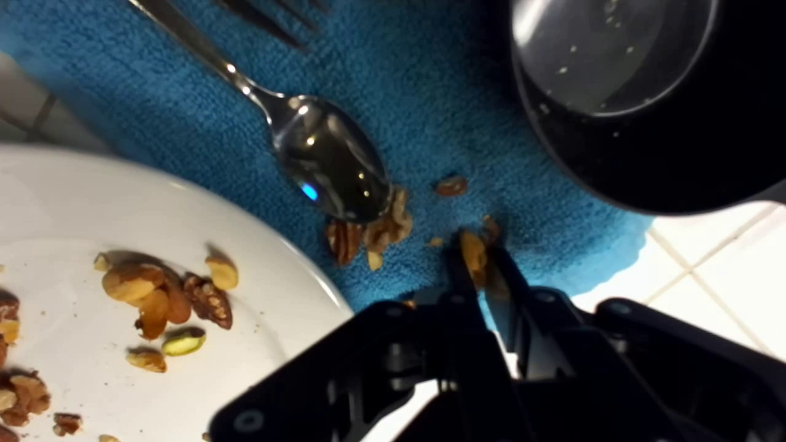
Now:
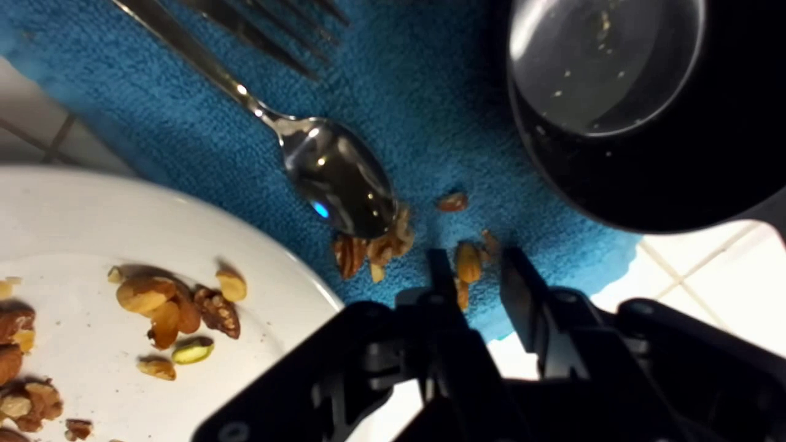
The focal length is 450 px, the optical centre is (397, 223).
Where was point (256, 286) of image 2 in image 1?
[248, 273]
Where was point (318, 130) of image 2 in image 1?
[307, 108]
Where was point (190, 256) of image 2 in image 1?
[177, 242]
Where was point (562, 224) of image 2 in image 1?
[568, 208]
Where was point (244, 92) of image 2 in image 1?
[232, 70]
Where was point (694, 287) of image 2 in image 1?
[705, 277]
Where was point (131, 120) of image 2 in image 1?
[113, 98]
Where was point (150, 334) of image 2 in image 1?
[137, 324]
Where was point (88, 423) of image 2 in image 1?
[77, 418]
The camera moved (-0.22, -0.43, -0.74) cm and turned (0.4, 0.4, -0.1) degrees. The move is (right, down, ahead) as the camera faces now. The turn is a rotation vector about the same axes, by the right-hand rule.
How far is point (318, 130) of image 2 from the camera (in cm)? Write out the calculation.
Same point in image 1: (307, 108)
Lens distortion: small
With the camera's turn undone = (307, 108) rotated by (-0.4, -0.4, 0.1) degrees = (304, 111)
Disparity in y = 111 - 130 = -19 px
Pixels from centre = 111 - 223 = -112 px
Depth = (focal length × move down - pixels from centre × move ahead) / disparity = (450 × (-0.43) - (-112) × (-0.74)) / (-19) = (-193.5 - 82.88) / (-19) = -276.38 / (-19) = 14.5 cm
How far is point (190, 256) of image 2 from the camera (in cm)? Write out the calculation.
Same point in image 1: (177, 242)
Lens distortion: small
With the camera's turn undone = (177, 242) rotated by (-0.4, -0.4, 0.1) degrees = (173, 245)
Disparity in x = 173 - 190 = -17 px
Pixels from centre = 173 - 397 = -224 px
Depth = (focal length × move right - pixels from centre × move ahead) / disparity = (450 × (-0.22) - (-224) × (-0.74)) / (-17) = (-99 - 165.76) / (-17) = -264.76 / (-17) = 15.6 cm
